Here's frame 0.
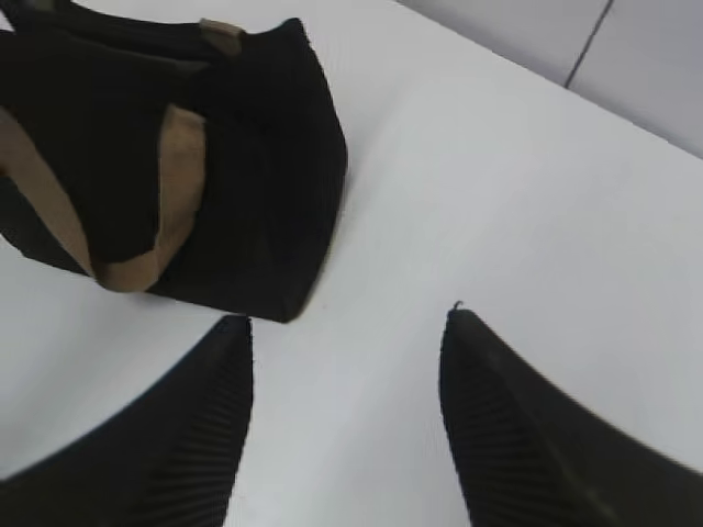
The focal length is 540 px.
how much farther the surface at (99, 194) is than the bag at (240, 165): 5.5 centimetres
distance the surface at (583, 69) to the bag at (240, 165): 39.2 centimetres
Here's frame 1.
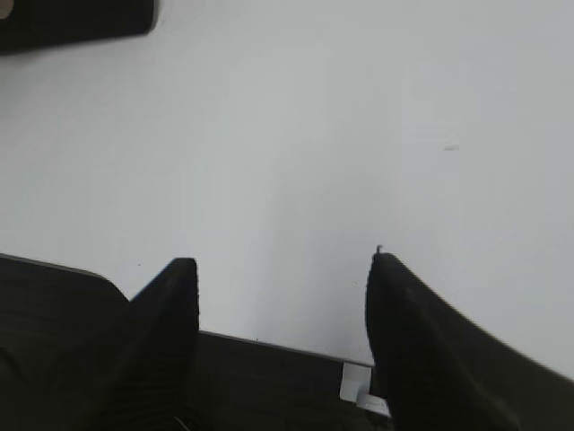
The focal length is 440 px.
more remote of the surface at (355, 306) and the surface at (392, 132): the surface at (392, 132)
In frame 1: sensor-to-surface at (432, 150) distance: 36.7 centimetres
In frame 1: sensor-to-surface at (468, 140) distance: 37.3 centimetres
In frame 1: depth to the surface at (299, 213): 34.0 centimetres
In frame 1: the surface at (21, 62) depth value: 38.3 centimetres
